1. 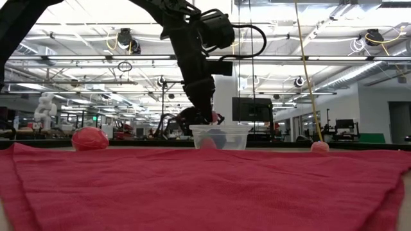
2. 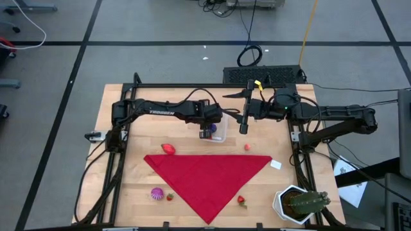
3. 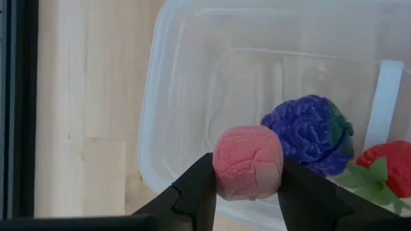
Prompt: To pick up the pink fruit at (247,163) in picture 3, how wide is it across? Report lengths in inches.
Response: I'd put it at 1.0 inches.

